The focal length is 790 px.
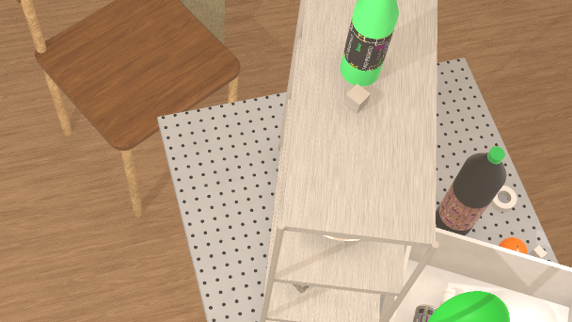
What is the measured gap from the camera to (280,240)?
109.1 cm

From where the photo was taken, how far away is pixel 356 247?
1273mm

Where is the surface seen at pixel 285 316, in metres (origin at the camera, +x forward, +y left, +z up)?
(1.419, 0.001, -0.280)

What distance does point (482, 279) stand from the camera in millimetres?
1704

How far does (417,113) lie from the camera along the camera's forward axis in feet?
3.81

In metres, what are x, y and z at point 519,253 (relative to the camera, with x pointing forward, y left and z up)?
(1.568, -0.465, -0.184)

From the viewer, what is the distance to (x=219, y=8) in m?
2.59

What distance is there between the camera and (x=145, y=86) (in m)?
2.20

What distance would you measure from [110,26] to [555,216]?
155.3 cm

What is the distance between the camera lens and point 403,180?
110.5cm

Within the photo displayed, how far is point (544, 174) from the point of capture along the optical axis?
2.71 m

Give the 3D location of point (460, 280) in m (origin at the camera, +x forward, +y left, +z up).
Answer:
(1.711, -0.378, -0.258)

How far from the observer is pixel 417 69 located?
1.20 m

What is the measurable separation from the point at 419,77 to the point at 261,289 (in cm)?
67.0
